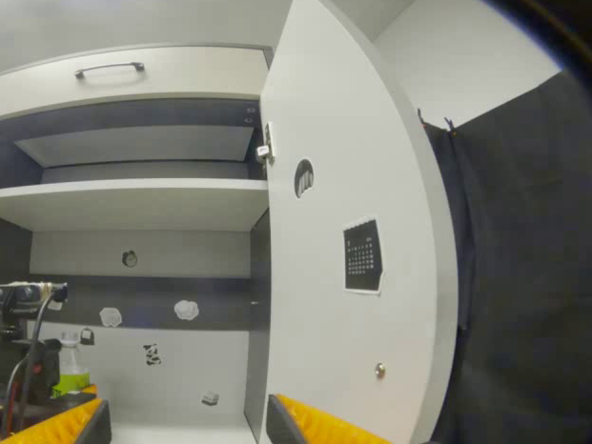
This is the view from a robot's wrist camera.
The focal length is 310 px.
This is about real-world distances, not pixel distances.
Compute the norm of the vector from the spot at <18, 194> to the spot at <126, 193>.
0.17 m
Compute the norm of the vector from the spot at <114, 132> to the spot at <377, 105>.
0.49 m
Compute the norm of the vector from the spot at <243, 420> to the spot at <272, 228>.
0.48 m
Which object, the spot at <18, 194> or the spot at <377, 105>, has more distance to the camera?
the spot at <18, 194>
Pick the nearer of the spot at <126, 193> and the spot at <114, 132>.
the spot at <126, 193>
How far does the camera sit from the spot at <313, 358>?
0.22 m
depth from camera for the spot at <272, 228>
0.37 m
